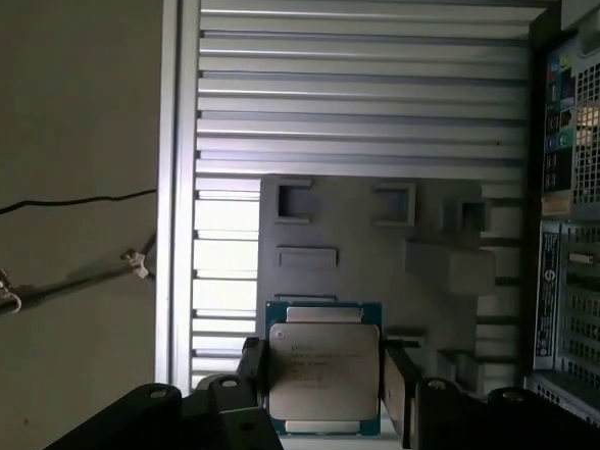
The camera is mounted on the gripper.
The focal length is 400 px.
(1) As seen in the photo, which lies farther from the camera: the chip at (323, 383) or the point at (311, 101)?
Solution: The point at (311, 101).
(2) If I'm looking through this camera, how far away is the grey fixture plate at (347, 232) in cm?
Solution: Approximately 39.5 cm.
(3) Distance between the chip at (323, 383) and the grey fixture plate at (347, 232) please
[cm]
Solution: Approximately 24.9 cm.
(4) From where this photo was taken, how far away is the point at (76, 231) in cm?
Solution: Approximately 122.0 cm.
